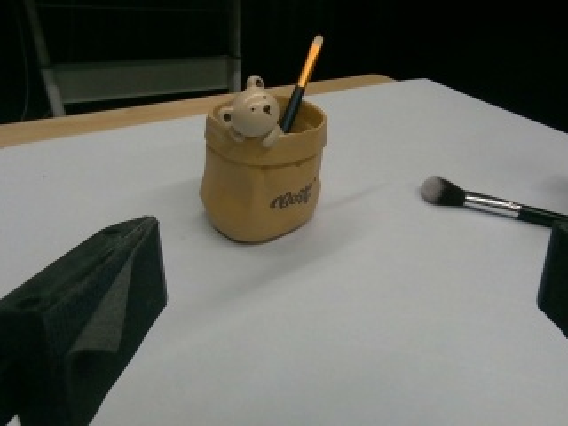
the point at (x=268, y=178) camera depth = 23.6 cm
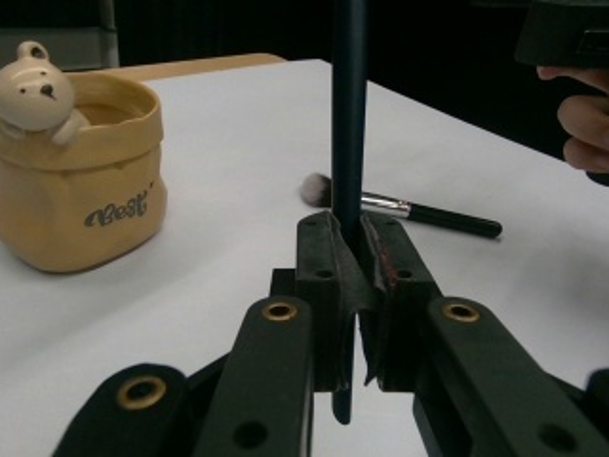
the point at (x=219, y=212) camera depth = 27.5 cm
